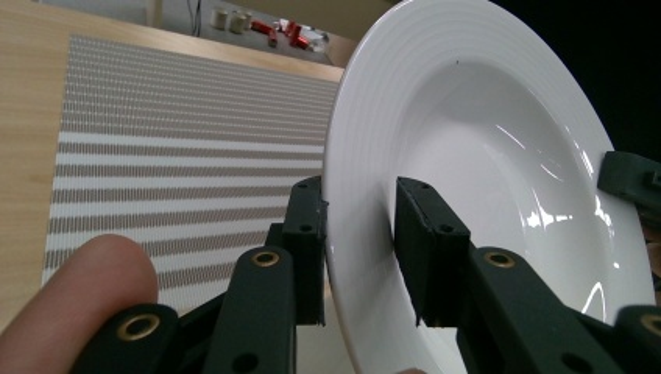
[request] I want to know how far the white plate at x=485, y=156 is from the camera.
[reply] It's about 18.3 cm away.
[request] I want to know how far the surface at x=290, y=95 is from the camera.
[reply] It's about 41.8 cm away.
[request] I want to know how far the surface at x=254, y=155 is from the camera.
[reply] It's about 31.1 cm away.
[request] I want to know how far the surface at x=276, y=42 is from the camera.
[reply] It's about 207.2 cm away.
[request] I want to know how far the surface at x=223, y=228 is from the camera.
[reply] It's about 24.0 cm away.
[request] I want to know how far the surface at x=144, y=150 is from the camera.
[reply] It's about 25.9 cm away.
